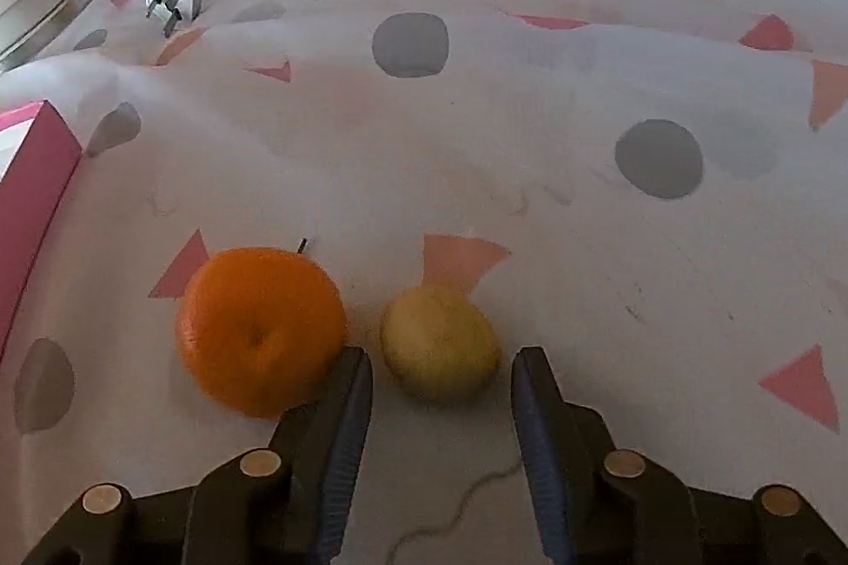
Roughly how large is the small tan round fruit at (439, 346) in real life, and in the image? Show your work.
Actual span ≈ 2.8 cm
Edge pixels: (393, 300), (481, 389)
Span in the image = √((481 − 393)² + (389 − 300)²) = 125 px
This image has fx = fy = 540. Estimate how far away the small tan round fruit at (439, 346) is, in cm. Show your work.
Distance = focal length × actual span / span in the image = 540 × 2.8 / 125 = 12.1 cm
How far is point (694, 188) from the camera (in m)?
0.155
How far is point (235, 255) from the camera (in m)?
0.116
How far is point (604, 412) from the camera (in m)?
0.119
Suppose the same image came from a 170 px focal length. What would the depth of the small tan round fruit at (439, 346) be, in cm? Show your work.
Distance = focal length × actual span / span in the image = 170 × 2.8 / 125 = 3.8 cm
